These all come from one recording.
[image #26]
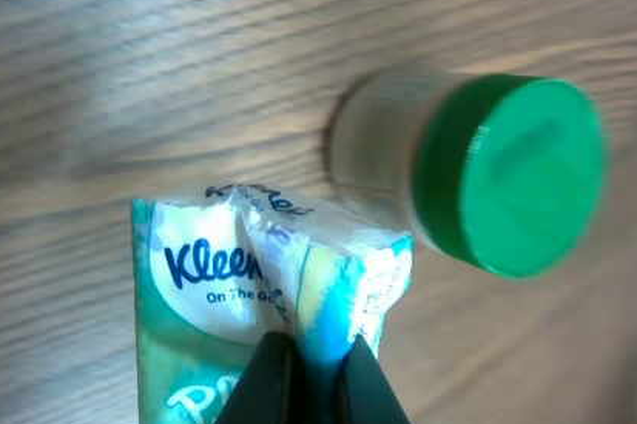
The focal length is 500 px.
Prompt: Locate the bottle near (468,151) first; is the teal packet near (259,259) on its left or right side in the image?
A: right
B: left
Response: B

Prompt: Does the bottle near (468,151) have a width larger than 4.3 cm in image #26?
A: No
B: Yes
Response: B

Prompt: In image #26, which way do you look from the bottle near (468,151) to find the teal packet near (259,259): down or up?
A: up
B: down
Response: B

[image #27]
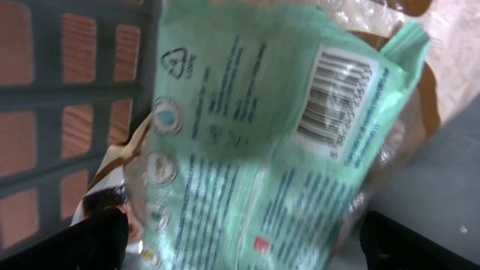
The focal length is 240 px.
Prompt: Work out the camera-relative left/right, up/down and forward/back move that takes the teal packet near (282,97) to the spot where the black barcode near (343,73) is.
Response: Right 1.6 cm, up 0.5 cm, back 0.6 cm

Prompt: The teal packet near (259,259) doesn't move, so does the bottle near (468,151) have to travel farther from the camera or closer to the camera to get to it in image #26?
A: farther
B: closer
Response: B

